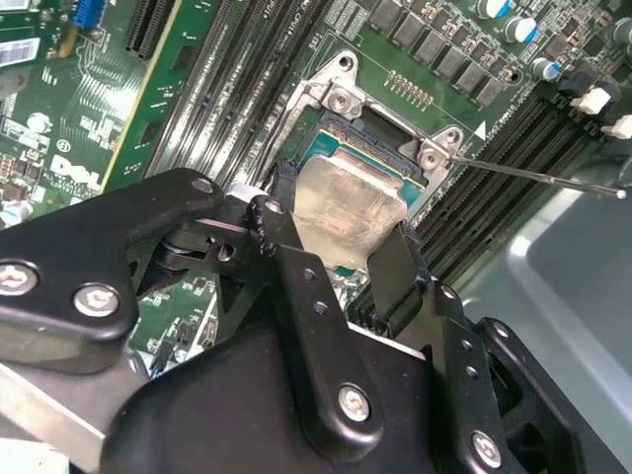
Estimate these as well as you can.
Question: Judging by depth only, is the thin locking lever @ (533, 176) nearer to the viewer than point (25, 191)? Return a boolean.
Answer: true

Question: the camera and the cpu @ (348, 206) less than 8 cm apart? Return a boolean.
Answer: false

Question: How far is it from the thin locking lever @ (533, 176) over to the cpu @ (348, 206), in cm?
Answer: The 3D distance between the thin locking lever @ (533, 176) and the cpu @ (348, 206) comes to 6.3 cm.

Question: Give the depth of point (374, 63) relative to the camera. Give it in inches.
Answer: The distance from the camera to point (374, 63) is 5.9 in.

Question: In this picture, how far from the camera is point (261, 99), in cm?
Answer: Looking through the camera, point (261, 99) is about 15.4 cm away.

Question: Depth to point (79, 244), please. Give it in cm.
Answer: The estimated depth of point (79, 244) from the camera is 6.8 cm.

